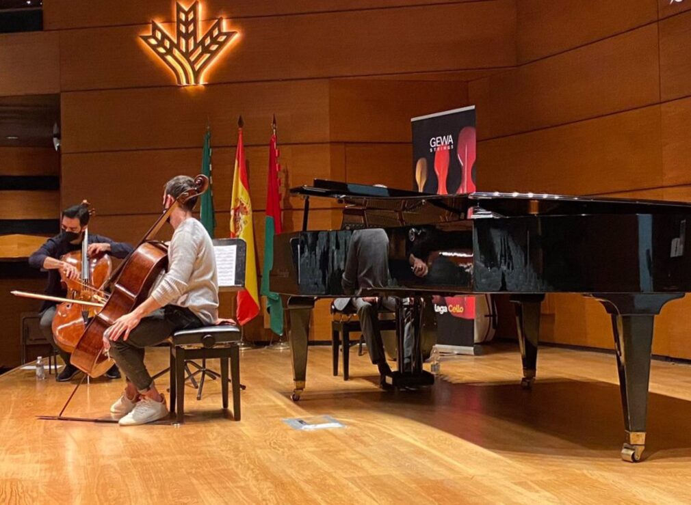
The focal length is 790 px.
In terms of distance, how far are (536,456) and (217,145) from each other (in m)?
5.28

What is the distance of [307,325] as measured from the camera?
4.31 metres

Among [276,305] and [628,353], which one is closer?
[628,353]

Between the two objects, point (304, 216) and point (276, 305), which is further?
point (276, 305)

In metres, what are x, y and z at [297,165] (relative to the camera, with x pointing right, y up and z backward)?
(-0.46, 0.83, -7.45)

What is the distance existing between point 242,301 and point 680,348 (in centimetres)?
363

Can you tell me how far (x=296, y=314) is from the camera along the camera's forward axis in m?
4.21

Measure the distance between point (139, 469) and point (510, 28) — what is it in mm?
5726

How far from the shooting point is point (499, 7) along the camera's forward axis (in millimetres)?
7328

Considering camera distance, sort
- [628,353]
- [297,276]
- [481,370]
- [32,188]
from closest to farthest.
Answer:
[628,353]
[297,276]
[481,370]
[32,188]

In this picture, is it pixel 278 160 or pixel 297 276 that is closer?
pixel 297 276

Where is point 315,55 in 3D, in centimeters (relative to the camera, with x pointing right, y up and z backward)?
(-29, 187, -748)

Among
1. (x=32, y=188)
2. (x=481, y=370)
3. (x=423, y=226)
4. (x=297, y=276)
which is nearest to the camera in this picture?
(x=423, y=226)

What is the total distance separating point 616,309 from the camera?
287 centimetres

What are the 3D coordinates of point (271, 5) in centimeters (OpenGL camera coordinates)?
(-70, 236, -753)

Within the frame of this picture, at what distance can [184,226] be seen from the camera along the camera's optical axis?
372 cm

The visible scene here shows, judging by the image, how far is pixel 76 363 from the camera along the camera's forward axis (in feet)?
12.2

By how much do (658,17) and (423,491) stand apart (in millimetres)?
4688

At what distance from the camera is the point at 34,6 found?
776 cm

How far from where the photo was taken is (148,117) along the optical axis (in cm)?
758

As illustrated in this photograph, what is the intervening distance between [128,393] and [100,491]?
141 centimetres

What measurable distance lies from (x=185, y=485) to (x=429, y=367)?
3084mm

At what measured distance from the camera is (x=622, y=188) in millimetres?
6176
